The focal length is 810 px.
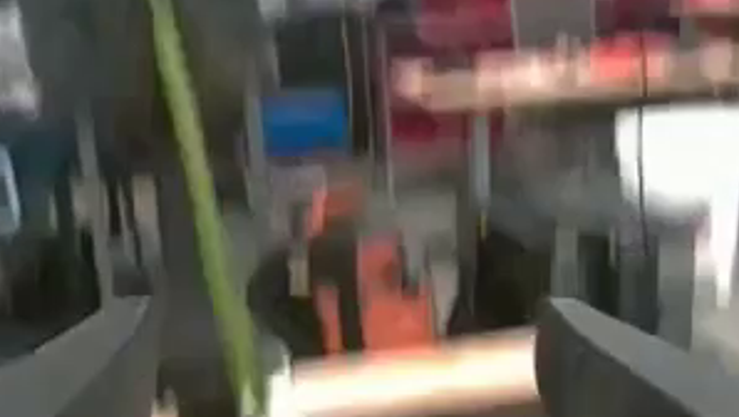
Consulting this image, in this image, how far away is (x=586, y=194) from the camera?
2575 millimetres

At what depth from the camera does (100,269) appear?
8.973ft

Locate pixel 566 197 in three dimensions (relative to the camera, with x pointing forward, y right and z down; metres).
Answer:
(2.555, 0.598, -0.036)

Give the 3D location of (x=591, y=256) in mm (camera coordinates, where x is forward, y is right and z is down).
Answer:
(2278, 598, 131)

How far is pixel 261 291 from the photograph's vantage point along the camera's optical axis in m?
2.258

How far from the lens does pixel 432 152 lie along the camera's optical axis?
4.210 meters

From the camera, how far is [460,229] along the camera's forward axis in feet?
8.527

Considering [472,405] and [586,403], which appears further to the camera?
[472,405]

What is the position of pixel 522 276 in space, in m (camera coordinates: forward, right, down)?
(2.338, 0.423, 0.191)

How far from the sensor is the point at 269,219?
112.40 inches

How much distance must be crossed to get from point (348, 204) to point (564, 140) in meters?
1.745

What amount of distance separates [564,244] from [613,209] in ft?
0.754

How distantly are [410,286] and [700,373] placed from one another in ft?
7.064

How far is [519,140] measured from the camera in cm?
371.2

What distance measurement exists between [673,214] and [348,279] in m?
0.943

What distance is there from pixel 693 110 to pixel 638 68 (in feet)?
1.283

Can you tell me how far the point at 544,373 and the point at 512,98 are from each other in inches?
123.58

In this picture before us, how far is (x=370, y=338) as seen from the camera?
7.088 ft

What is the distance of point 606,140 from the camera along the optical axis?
145.08 inches
